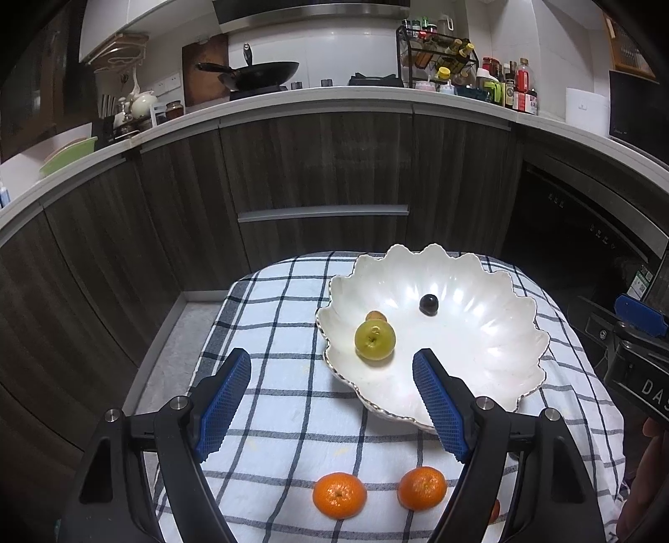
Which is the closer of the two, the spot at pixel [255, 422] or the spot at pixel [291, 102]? the spot at pixel [255, 422]
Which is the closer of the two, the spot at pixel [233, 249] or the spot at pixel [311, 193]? the spot at pixel [311, 193]
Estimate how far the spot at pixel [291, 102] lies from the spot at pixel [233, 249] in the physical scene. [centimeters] 57.3 centimetres
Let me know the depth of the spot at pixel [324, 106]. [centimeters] 60.9 centimetres
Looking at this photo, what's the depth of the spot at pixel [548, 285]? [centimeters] 57.9 centimetres
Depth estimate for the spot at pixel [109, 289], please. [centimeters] 60.9 centimetres
